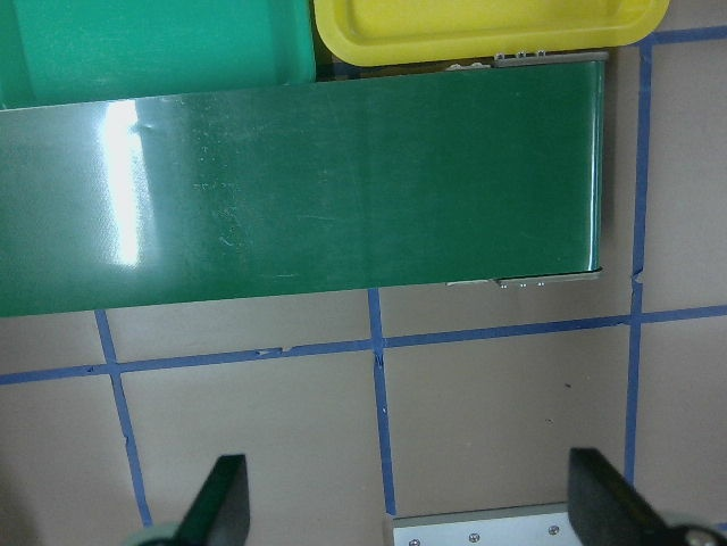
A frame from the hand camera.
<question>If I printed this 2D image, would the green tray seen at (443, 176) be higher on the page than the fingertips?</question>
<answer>Yes.</answer>
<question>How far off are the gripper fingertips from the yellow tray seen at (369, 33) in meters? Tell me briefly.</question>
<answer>Looks like 0.355 meters.</answer>
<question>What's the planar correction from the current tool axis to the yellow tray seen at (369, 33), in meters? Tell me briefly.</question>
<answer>You'd move 0.010 meters to the left and 0.217 meters up.</answer>
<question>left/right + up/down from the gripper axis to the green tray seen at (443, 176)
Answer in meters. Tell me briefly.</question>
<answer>Move 0.043 meters to the right and 0.102 meters up.</answer>
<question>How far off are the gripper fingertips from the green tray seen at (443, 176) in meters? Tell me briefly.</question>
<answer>Looks like 0.257 meters.</answer>
